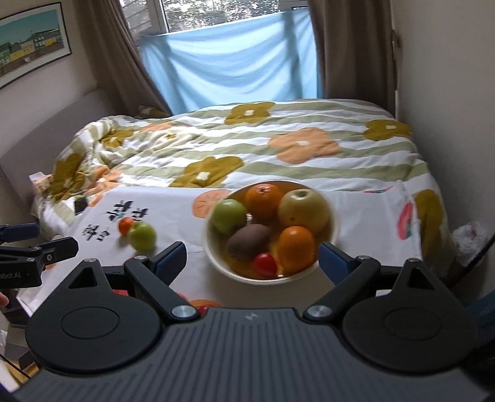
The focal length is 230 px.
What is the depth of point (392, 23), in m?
0.891
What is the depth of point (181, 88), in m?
1.644
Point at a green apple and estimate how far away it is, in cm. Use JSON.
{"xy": [303, 207], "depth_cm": 30.1}
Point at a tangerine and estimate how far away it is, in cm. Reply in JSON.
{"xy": [262, 200], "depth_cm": 34.8}
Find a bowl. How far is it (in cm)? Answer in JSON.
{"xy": [212, 240], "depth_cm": 33.3}
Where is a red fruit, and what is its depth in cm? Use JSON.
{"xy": [265, 264], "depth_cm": 28.1}
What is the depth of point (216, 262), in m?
0.289
